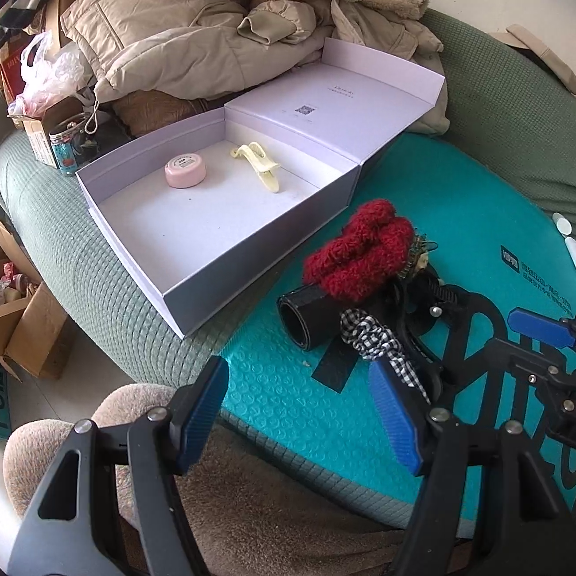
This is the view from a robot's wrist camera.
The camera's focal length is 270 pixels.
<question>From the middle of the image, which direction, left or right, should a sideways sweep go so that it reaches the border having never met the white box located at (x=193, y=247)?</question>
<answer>right</answer>
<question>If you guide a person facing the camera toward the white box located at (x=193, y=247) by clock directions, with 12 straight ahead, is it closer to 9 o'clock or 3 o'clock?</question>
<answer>3 o'clock</answer>
